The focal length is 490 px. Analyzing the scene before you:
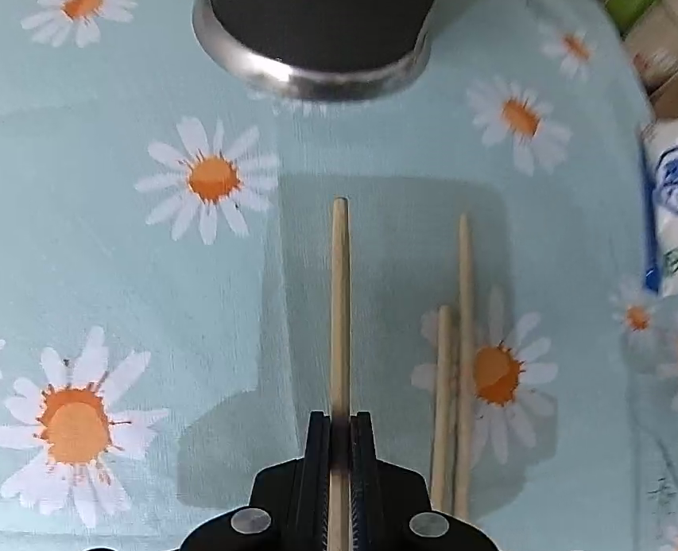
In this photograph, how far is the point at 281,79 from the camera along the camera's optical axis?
200 mm

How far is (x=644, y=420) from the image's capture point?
0.192 metres

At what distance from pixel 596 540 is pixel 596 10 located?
13.70 inches

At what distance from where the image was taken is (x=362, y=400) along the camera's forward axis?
0.550 feet

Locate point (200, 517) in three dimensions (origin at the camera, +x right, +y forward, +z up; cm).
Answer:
(-4.6, 14.2, -7.8)

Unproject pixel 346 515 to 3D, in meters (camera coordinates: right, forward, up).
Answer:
(0.002, 0.121, -0.065)

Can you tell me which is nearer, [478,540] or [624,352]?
[478,540]

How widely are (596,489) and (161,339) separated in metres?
0.186

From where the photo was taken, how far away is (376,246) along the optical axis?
18.8 cm

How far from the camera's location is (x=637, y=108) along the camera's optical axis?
0.867 ft

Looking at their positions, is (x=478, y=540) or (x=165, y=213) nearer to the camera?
(x=478, y=540)

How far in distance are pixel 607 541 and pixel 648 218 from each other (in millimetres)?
170

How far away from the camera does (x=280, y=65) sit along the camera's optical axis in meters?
0.197

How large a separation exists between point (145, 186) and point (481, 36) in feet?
0.652

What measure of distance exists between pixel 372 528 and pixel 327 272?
4.46 inches

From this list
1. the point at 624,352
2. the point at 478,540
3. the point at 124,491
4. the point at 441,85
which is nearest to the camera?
the point at 478,540

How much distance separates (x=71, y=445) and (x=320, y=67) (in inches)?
6.97

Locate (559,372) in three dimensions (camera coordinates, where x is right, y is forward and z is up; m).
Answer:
(0.093, 0.189, -0.040)

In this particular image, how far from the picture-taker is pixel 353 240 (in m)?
0.187

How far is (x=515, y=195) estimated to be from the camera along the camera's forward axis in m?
0.213

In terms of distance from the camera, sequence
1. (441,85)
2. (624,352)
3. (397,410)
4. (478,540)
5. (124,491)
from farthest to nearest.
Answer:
(441,85) → (624,352) → (397,410) → (124,491) → (478,540)

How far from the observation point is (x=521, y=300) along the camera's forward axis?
0.196 meters
